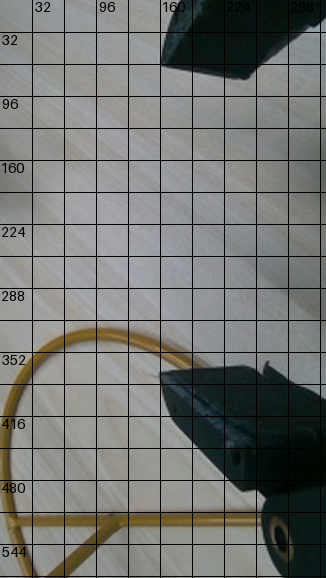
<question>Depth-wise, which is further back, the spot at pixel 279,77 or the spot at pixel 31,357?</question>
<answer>the spot at pixel 31,357</answer>
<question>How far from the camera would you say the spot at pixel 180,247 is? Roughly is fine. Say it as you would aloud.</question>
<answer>fifteen centimetres</answer>
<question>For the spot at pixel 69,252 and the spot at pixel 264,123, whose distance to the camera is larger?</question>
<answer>the spot at pixel 69,252</answer>
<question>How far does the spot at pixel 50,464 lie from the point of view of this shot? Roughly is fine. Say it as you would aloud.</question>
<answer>twenty centimetres</answer>
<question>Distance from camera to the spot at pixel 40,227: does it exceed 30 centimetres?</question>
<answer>no</answer>
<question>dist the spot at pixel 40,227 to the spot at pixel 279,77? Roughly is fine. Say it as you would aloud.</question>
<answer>twelve centimetres</answer>
